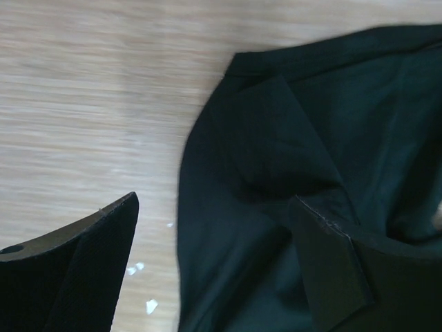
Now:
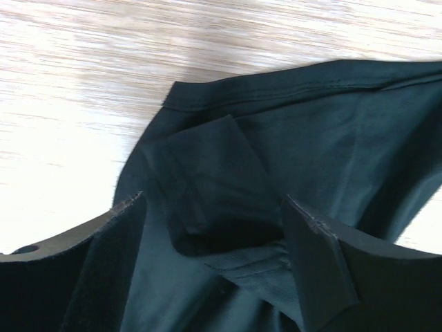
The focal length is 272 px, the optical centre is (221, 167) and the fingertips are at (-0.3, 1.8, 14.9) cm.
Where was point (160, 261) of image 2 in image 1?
[221, 212]
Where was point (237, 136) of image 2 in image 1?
[288, 96]
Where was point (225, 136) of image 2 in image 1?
[278, 96]
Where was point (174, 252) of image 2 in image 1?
[235, 203]
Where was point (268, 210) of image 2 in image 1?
[319, 163]
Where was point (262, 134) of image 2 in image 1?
[311, 96]
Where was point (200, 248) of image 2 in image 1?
[258, 199]
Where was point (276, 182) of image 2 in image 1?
[325, 138]
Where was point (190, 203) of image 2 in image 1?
[248, 157]
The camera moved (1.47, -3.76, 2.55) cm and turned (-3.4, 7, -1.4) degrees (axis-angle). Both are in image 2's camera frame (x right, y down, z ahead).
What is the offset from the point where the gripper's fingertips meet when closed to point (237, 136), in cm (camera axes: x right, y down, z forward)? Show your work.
In image 1: (288, 96)
Lens distortion: small
Without the rotation = (288, 96) rotated by (3.4, -7, 1.4) degrees = (256, 82)
Shift in y = 82 - 136 = -54 px
Pixels from centre = 82 - 167 = -85 px
Depth = (focal length × move down - pixels from centre × move ahead) / shift = (272 × (-3.76) - (-85) × 2.55) / (-54) = (-1022.72 - (-216.75)) / (-54) = -805.97 / (-54) = 14.9 cm
Right of the camera = (x - centre x) × depth / focal length = (237 - 221) × 14.9 / 272 = 0.9 cm
Down from the camera = (y - centre y) × depth / focal length = (136 - 167) × 14.9 / 272 = -1.7 cm
Offset = (right, down, depth) - fingertips = (0.9, -1.7, 14.9) - (-0.3, 1.8, 14.9) = (1.2, -3.5, 0.0) cm
Between the fingers? no
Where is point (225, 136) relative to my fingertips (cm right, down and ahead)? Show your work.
In image 1: (278, 96)
Lens distortion: small
Without the rotation = (278, 96) rotated by (3.4, -7, 1.4) degrees = (247, 81)
Shift in y = 81 - 136 = -55 px
Pixels from centre = 81 - 167 = -86 px
Depth = (focal length × move down - pixels from centre × move ahead) / shift = (272 × (-3.76) - (-86) × 2.55) / (-55) = (-1022.72 - (-219.3)) / (-55) = -803.42 / (-55) = 14.6 cm
Right of the camera = (x - centre x) × depth / focal length = (225 - 221) × 14.6 / 272 = 0.2 cm
Down from the camera = (y - centre y) × depth / focal length = (136 - 167) × 14.6 / 272 = -1.7 cm
Offset = (right, down, depth) - fingertips = (0.2, -1.7, 14.6) - (-0.3, 1.8, 14.9) = (0.5, -3.5, -0.3) cm
Between the fingers? no
